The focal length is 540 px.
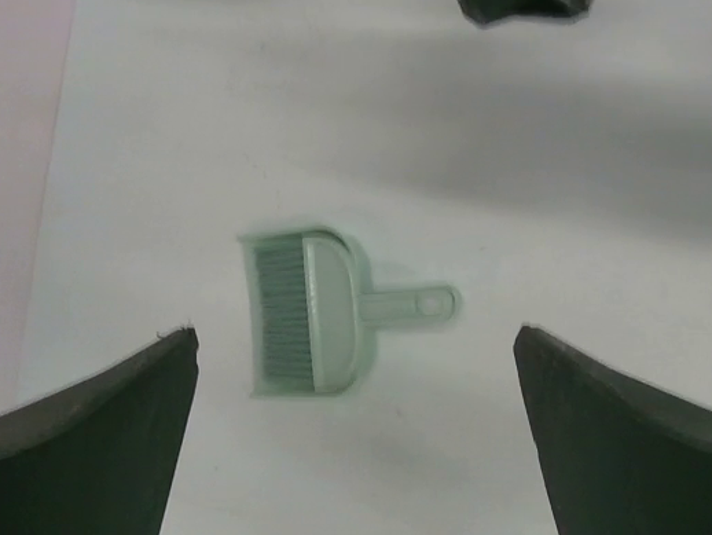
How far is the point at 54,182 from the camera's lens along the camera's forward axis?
0.582 m

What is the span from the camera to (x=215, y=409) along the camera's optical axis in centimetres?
49.3

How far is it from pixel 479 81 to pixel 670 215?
16.0 centimetres

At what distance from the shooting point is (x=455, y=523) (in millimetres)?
402

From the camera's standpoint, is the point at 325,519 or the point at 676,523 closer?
the point at 676,523

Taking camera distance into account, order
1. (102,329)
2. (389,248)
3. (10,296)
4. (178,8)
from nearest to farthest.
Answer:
(389,248), (178,8), (102,329), (10,296)

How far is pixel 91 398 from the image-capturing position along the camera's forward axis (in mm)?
93

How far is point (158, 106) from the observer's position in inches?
20.52

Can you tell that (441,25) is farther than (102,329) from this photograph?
No

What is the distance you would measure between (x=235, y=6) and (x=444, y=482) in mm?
440

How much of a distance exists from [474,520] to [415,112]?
12.16 inches

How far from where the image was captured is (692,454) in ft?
0.232

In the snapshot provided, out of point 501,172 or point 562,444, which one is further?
point 501,172

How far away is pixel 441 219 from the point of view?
0.405 metres

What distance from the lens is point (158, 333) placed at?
1.701 ft

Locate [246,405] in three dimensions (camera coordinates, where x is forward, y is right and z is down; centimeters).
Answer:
(47.8, -9.7, 12.1)

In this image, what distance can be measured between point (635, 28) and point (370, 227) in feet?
0.752

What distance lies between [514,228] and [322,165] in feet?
0.540

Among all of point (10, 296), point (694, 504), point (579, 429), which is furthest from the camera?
point (10, 296)

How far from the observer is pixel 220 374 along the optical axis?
48.9cm

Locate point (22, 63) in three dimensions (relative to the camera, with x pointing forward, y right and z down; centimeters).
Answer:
(55.2, -34.2, -20.9)

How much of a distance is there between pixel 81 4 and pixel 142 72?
0.122m

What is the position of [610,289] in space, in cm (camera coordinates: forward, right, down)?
(35.8, 17.0, 1.4)
